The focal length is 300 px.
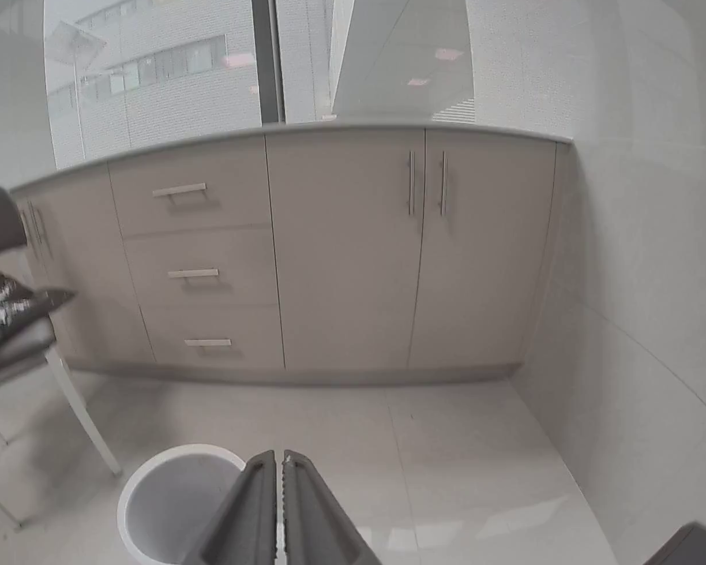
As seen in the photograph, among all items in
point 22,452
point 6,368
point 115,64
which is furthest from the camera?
point 115,64

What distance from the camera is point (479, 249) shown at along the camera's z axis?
79.2 cm

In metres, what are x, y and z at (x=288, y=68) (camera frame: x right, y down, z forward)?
(-0.206, -0.825, 0.997)

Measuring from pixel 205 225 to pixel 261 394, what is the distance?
0.581m

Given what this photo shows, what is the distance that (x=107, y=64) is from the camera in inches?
33.80

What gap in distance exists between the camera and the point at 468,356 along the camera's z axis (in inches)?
36.16

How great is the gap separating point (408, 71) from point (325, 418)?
1293 mm

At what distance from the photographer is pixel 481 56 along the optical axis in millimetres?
1040

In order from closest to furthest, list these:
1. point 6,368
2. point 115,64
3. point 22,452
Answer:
point 6,368 → point 22,452 → point 115,64

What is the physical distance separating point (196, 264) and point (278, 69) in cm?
80.1

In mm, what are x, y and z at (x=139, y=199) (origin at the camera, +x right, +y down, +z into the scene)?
(-551, -233, 646)

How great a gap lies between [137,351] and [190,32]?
4.202 feet

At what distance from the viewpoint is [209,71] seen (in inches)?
37.89

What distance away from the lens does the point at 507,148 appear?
27.70 inches

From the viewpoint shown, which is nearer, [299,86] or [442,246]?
[442,246]

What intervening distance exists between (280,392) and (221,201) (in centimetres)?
64.0

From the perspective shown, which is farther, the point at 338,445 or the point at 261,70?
the point at 261,70

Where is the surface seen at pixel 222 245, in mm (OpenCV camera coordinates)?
(-332, -100, 722)

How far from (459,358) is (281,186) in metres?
0.718

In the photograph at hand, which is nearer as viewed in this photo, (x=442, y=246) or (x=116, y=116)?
(x=442, y=246)

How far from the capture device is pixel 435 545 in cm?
51.5

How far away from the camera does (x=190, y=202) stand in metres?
0.670

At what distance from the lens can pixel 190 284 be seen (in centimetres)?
75.2
